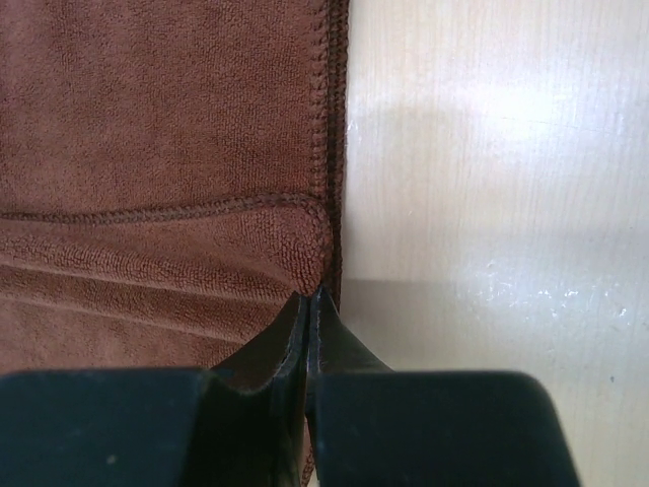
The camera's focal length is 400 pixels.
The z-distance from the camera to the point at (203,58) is 5 inches.
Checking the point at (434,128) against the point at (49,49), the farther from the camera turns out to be the point at (49,49).
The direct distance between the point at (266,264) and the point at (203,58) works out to 3 inches.
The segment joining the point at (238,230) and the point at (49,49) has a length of 4 inches.
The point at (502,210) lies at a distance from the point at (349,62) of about 3 inches.
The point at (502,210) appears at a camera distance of 5 inches.
